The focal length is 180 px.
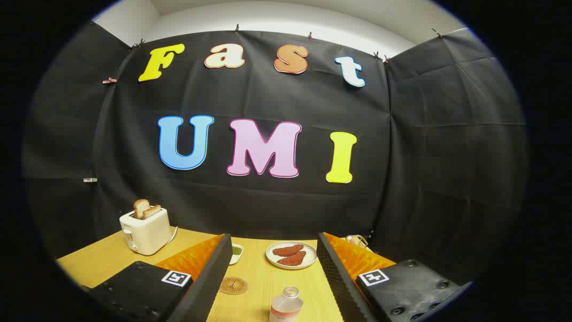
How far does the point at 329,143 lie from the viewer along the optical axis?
0.863 metres

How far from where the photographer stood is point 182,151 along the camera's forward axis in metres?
0.742

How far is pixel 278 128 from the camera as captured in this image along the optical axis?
819 millimetres

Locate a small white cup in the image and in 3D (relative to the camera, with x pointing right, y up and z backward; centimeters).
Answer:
(237, 252), at (-17.8, -39.2, -55.7)

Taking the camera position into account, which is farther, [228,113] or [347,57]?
[347,57]

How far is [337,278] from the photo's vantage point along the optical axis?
0.079 m

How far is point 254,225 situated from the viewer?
0.793 meters

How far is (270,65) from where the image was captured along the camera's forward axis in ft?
2.704

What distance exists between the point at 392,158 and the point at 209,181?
1.021 meters

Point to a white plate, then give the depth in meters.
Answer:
[290, 254], 0.567 meters

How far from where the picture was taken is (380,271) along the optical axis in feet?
0.210

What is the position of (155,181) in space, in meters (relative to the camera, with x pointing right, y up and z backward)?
(-0.664, -0.120, -0.711)

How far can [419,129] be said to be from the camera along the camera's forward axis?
77.1 centimetres

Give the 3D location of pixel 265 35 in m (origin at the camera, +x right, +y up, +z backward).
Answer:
(-0.113, 0.906, -0.823)

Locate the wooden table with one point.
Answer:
(252, 312)

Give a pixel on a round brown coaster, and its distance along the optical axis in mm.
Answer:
(233, 286), 353 mm

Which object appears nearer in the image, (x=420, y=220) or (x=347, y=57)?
(x=420, y=220)

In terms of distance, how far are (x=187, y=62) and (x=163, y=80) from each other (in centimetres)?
18.5

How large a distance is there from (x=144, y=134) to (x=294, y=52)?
1.003 meters

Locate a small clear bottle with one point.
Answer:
(285, 306)

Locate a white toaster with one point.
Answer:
(145, 230)

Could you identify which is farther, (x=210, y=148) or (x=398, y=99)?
(x=398, y=99)

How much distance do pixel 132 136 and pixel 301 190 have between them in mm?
989
